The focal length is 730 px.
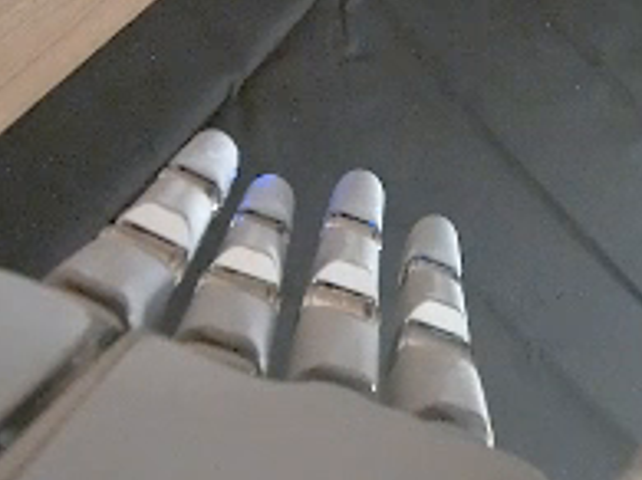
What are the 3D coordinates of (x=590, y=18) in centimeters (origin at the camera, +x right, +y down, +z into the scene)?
(21.4, -16.2, 55.4)

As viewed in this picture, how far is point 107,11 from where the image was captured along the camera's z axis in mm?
452

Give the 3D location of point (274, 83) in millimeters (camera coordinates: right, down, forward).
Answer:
(-30, -102, 517)

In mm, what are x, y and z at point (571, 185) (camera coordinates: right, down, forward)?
(191, -38, 537)

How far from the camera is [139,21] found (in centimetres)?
50.5

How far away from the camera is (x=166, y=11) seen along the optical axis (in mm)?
509

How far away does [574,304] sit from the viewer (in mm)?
529

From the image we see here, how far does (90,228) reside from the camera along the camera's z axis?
490 mm

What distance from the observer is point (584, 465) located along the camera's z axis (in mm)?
518

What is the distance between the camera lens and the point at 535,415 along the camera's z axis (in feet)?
1.695

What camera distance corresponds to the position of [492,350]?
51.6 cm

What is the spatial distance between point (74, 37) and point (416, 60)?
232 millimetres

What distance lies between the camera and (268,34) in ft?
1.705
